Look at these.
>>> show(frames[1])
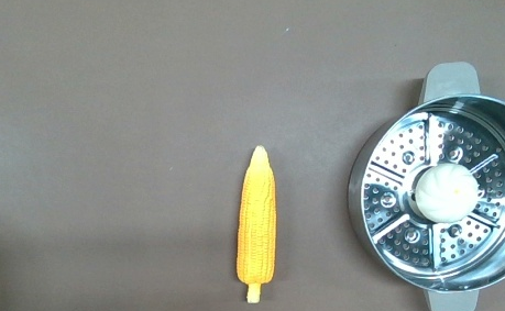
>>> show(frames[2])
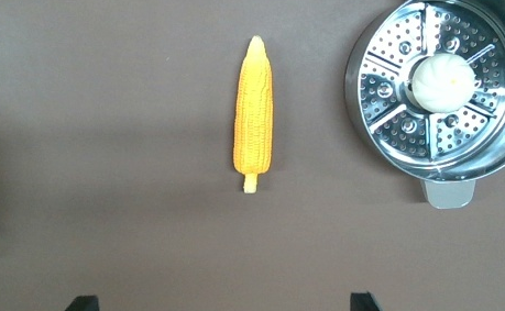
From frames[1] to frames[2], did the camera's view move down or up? down
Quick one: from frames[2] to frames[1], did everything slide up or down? down
